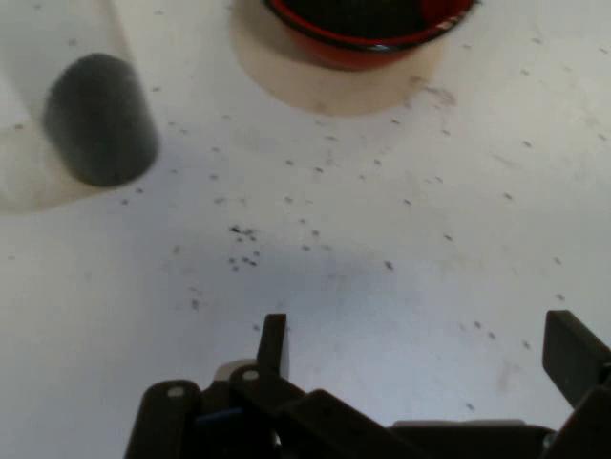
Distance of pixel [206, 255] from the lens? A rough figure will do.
350mm
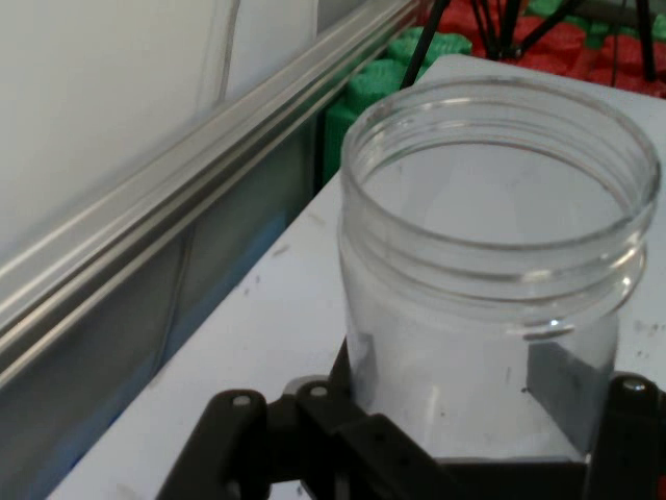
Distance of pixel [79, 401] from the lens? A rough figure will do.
688mm
